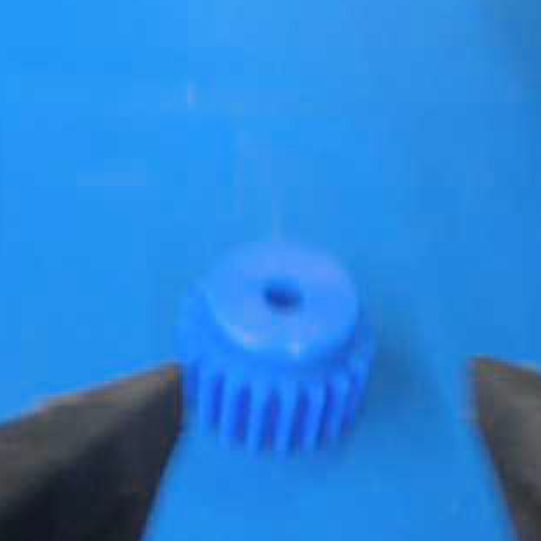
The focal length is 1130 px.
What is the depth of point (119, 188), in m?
0.442
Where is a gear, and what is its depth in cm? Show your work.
Location: (275, 338)
Edges: (276, 242), (276, 447)
Apparent span = 447 - 242 = 205 px
Actual span ~ 6.8 cm
Distance = focal length * actual span / apparent span = 1130 * 6.8 / 205 = 37.5 cm
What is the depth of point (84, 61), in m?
0.496
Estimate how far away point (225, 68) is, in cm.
50.7
